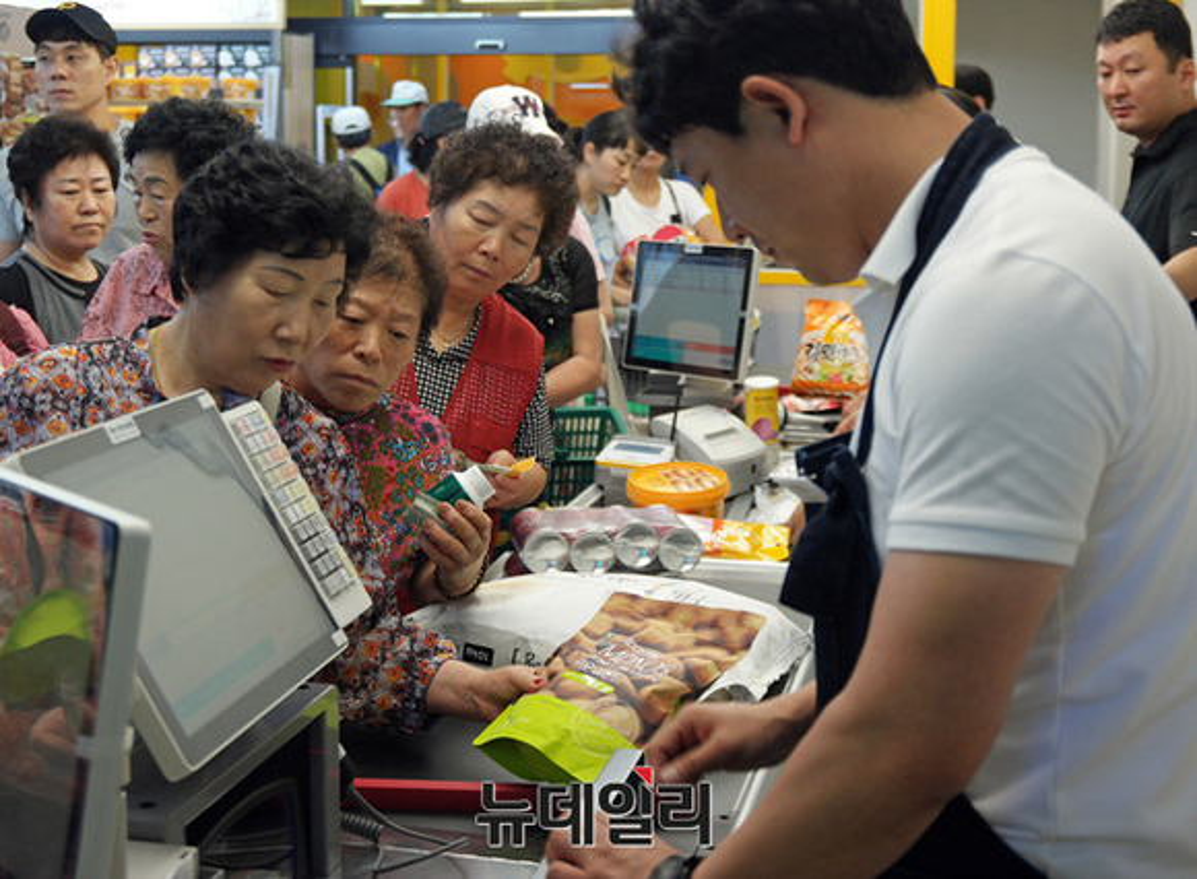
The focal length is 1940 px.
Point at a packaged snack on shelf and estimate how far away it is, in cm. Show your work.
Location: (739, 539)
Edges: (682, 518), (789, 547)
Size in the image = sqrt((789 - 682)^2 + (547 - 518)^2) = 111 px
Actual size ≈ 15.8 cm
Distance = focal length * actual size / size in the image = 1940 * 15.8 / 111 = 276.1 cm
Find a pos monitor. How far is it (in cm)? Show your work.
Location: (692, 310)
Edges: (675, 376), (708, 244)
Size in the image = sqrt((708 - 675)^2 + (376 - 244)^2) = 136 px
Actual size ≈ 24.6 cm
Distance = focal length * actual size / size in the image = 1940 * 24.6 / 136 = 350.9 cm
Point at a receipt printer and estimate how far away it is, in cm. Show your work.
Location: (717, 444)
Edges: (657, 415), (766, 471)
Size in the image = sqrt((766 - 657)^2 + (471 - 415)^2) = 123 px
Actual size ≈ 21.1 cm
Distance = focal length * actual size / size in the image = 1940 * 21.1 / 123 = 332.8 cm
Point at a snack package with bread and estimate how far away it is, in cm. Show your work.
Location: (611, 659)
Edges: (417, 622), (810, 638)
Size in the image = sqrt((810 - 417)^2 + (638 - 622)^2) = 393 px
Actual size ≈ 46.1 cm
Distance = focal length * actual size / size in the image = 1940 * 46.1 / 393 = 227.6 cm
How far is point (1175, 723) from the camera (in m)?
1.646
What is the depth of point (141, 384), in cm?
211.5
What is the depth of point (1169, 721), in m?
1.645
